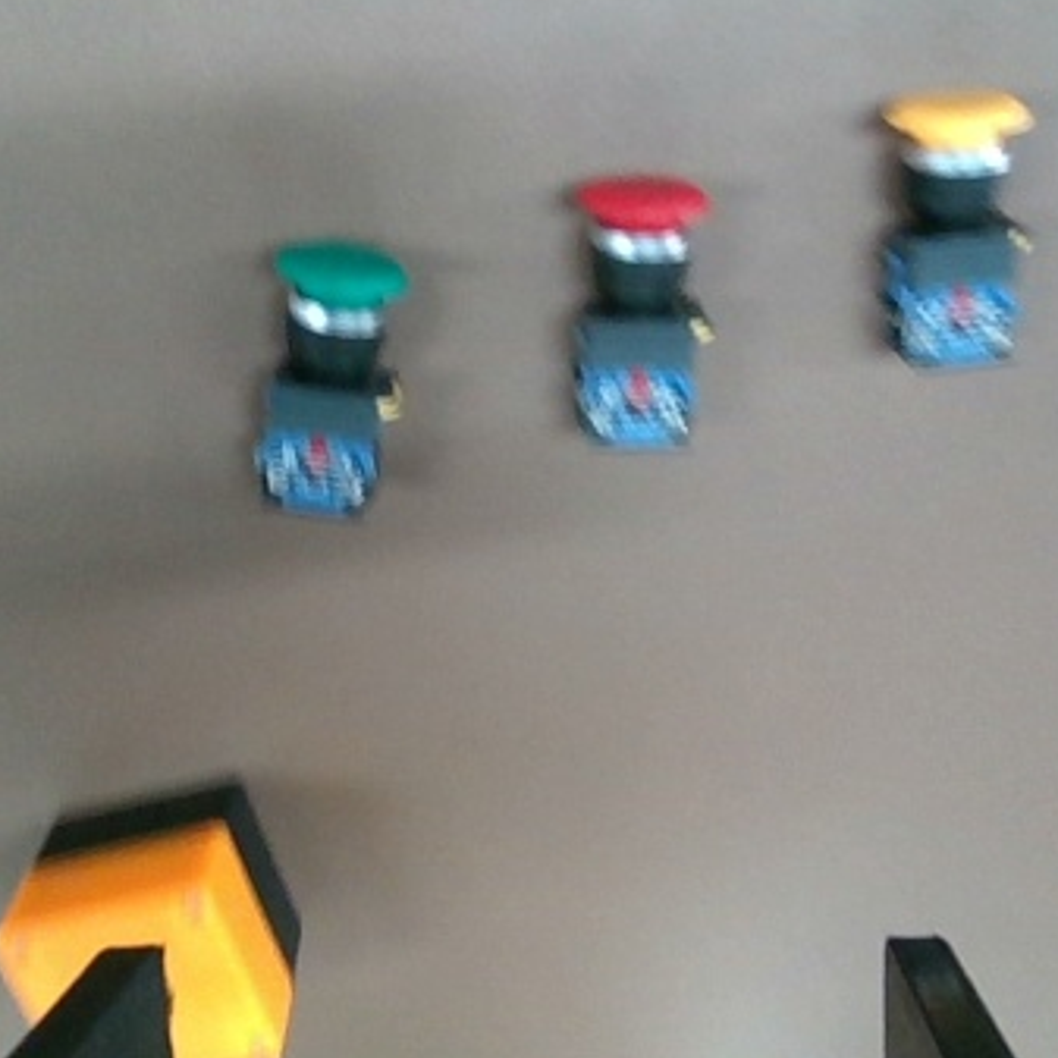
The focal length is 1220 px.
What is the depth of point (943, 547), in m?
0.431
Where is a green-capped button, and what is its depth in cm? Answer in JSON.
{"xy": [343, 277], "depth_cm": 35.0}
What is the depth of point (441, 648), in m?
0.429
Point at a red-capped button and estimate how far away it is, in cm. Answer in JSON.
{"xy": [632, 202], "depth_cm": 34.6}
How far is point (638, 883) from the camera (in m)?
0.479
